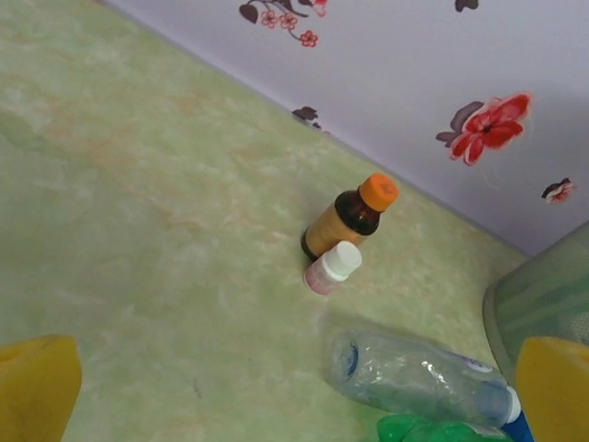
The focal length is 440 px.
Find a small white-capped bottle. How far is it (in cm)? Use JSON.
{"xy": [340, 261], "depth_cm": 35.8}
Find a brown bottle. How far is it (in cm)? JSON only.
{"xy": [350, 219], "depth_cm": 36.8}
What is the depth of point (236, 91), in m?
0.510
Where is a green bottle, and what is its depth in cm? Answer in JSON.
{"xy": [410, 440], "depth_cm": 28.6}
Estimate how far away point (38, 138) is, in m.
0.331
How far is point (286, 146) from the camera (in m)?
0.498
